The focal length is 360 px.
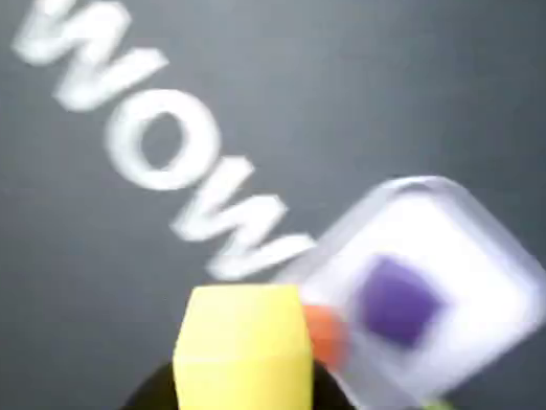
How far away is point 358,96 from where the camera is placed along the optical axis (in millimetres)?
167

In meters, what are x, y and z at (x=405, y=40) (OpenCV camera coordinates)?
(0.055, -0.069, 0.160)

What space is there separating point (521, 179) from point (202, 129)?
0.481 feet

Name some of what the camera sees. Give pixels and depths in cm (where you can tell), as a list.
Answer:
- purple block (397,299)
- tray (487,295): 18.1 cm
- orange block (324,335)

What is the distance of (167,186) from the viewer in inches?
7.15

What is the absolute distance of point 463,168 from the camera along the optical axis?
17.1 centimetres

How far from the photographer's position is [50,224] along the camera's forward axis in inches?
7.49

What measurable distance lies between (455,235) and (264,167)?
0.095 m

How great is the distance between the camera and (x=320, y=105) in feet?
0.550

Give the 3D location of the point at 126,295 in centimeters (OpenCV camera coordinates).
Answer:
(-8.2, 5.0, 19.6)

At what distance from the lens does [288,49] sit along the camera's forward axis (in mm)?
163

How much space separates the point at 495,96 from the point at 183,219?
0.152 meters

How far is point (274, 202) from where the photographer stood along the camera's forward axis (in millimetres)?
178

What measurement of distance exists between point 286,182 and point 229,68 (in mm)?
57

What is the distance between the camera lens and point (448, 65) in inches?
6.39
